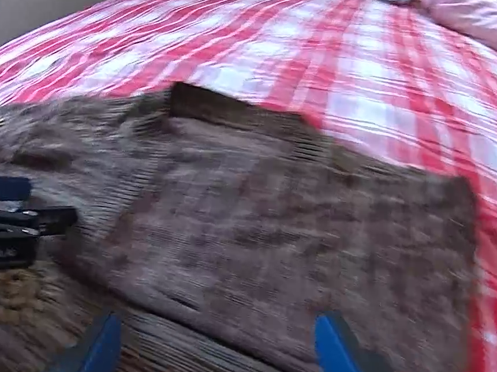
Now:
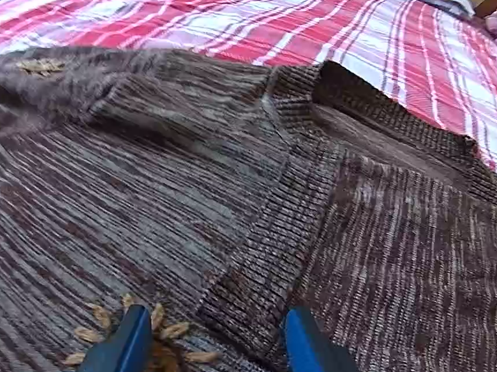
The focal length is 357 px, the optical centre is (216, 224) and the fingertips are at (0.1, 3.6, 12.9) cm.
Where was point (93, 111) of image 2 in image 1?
[13, 152]
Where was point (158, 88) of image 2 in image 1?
[53, 129]
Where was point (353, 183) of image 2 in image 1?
[172, 168]
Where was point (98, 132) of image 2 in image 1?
[16, 165]
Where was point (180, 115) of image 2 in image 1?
[63, 145]
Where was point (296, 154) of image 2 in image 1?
[134, 156]
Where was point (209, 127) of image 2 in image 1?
[81, 150]
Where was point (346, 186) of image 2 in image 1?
[164, 171]
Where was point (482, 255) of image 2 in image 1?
[274, 201]
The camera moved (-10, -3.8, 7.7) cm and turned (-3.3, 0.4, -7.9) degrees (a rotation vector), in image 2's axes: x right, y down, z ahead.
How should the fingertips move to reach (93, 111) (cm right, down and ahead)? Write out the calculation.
Match in image 1: (13, 152)
Lens distortion: too large to triangulate
Estimated depth ≈ 19.4 cm
Right of the camera ≈ -7.2 cm
Down from the camera ≈ -6.7 cm
From the fingertips = (right, down, depth) - fingertips = (-7.2, -6.7, 19.4) - (0.1, 3.6, 12.9) = (-7.3, -10.3, 6.5) cm
Between the fingers? no
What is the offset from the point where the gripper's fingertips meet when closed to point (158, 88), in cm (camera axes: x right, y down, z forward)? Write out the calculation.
Match in image 1: (53, 129)
Lens distortion: too large to triangulate
Estimated depth ≈ 21.5 cm
Right of the camera ≈ -3.7 cm
Down from the camera ≈ -8.7 cm
From the fingertips = (right, down, depth) - fingertips = (-3.7, -8.7, 21.5) - (0.1, 3.6, 12.9) = (-3.8, -12.3, 8.6) cm
Between the fingers? no
